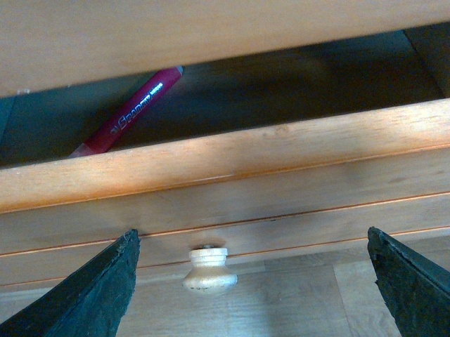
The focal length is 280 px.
Operator: Horizontally speaking, is the pink marker at pixel column 130, row 113 right of the tool tip? (Use 'unknown' if it's out of view.)
Robot: no
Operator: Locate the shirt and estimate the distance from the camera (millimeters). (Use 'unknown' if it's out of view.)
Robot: unknown
